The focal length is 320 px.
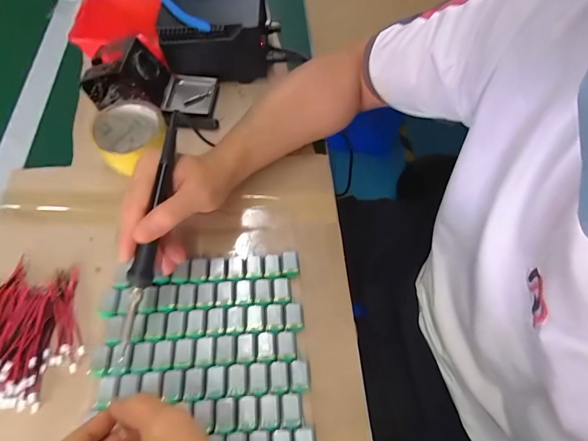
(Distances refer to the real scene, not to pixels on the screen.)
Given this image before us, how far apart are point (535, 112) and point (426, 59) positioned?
120 millimetres

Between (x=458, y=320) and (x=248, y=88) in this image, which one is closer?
(x=458, y=320)

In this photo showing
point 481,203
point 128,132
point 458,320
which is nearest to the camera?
point 481,203

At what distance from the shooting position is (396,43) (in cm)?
35.8

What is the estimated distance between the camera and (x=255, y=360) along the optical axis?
302 millimetres

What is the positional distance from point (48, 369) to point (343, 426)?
11.24 inches

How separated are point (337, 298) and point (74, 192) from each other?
344mm

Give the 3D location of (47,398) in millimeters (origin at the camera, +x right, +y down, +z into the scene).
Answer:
(-228, 165, 293)

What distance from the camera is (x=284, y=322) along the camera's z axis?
1.043 feet

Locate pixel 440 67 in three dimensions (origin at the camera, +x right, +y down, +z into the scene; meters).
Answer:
(0.144, -0.150, 0.311)

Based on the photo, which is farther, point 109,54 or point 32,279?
point 109,54

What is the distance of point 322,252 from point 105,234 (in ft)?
0.838

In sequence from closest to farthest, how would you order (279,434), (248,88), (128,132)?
(279,434) < (128,132) < (248,88)

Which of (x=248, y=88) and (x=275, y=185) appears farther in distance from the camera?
(x=248, y=88)

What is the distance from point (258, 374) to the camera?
29.7 centimetres

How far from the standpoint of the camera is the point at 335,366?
1.037 feet

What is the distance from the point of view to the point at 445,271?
0.380 m

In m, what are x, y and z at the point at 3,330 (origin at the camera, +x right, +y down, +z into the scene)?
(-0.279, 0.105, 0.305)

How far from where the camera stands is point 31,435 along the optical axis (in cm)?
28.1

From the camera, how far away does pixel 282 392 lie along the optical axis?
0.291m

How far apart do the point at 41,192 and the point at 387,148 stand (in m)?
1.345

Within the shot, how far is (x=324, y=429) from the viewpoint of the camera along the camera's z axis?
293 millimetres

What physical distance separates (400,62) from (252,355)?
0.345 m
